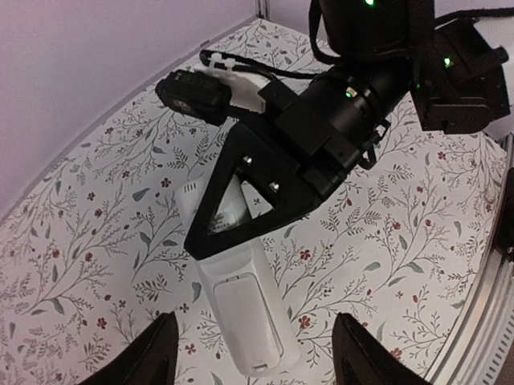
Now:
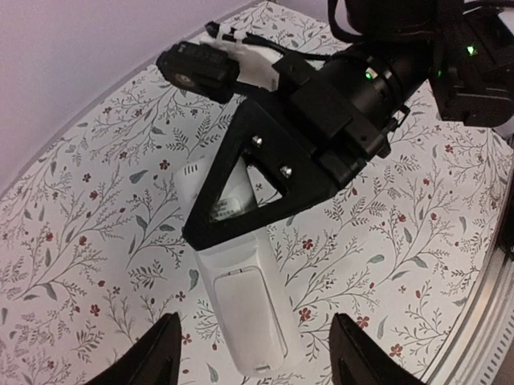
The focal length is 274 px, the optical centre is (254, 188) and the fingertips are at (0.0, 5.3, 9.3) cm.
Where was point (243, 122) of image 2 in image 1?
[234, 144]
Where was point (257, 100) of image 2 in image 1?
[246, 124]
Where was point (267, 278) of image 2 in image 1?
[262, 283]
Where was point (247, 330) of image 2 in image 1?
[245, 332]
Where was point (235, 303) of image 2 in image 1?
[233, 307]
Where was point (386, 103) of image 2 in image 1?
[366, 118]
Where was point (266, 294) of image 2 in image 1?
[261, 298]
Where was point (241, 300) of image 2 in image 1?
[238, 304]
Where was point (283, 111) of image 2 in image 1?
[270, 133]
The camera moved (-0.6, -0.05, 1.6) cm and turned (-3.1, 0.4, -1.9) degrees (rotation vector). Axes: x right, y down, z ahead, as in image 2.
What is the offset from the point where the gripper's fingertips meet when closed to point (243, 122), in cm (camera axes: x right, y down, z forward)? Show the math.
Match in image 1: (234, 144)
Lens distortion: small
Corrected for the turn = (234, 144) rotated by (3.1, -0.4, 1.9) degrees = (234, 128)
Parallax in x = 234 - 243 = -9 px, too small to triangulate
Depth ≈ 13.5 cm
Right of the camera = (x - centre x) * depth / focal length = (243 - 254) * 13.5 / 274 = -0.5 cm
Down from the camera = (y - centre y) * depth / focal length = (122 - 188) * 13.5 / 274 = -3.3 cm
Offset = (right, down, depth) - fingertips = (-0.5, -3.3, 13.5) - (0.0, 5.3, 9.3) = (-0.5, -8.6, 4.2) cm
Would the fingertips close on that exact spot? no
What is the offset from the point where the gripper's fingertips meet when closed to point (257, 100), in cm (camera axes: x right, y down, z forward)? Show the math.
Match in image 1: (246, 124)
Lens distortion: small
Corrected for the turn = (246, 124) rotated by (3.1, -0.4, 1.9) degrees = (246, 108)
Parallax in x = 246 - 257 = -11 px
Pixels from centre = 246 - 254 = -8 px
Depth = (focal length * move right - pixels from centre * move ahead) / parallax = (274 * (-0.6) - (-8) * 1.6) / (-11) = (-164.4 - (-12.8)) / (-11) = -151.6 / (-11) = 13.8 cm
Right of the camera = (x - centre x) * depth / focal length = (257 - 254) * 13.8 / 274 = 0.2 cm
Down from the camera = (y - centre y) * depth / focal length = (100 - 188) * 13.8 / 274 = -4.4 cm
Offset = (right, down, depth) - fingertips = (0.2, -4.4, 13.8) - (0.0, 5.3, 9.3) = (0.2, -9.7, 4.5) cm
Would the fingertips close on that exact spot? no
